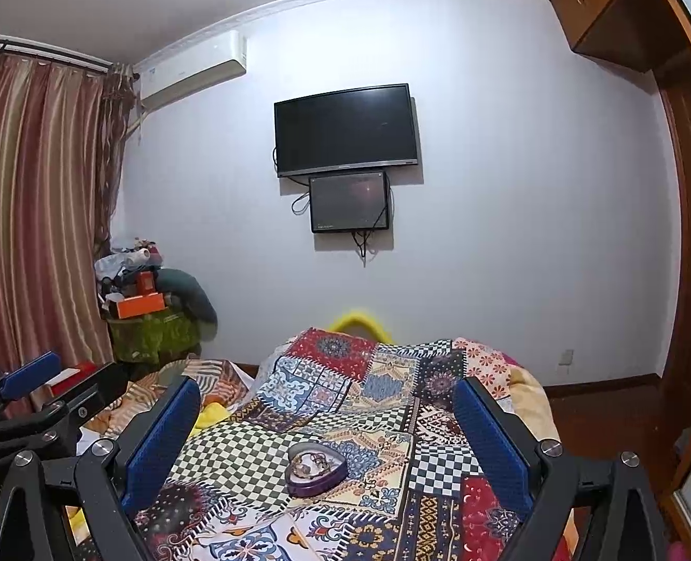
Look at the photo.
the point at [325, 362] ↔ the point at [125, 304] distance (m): 1.2
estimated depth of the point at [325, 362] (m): 0.9
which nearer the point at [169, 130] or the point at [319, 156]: point at [319, 156]
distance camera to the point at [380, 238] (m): 1.6
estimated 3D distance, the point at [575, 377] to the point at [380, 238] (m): 1.5
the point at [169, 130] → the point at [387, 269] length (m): 1.7
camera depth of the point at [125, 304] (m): 1.4
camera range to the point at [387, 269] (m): 1.7
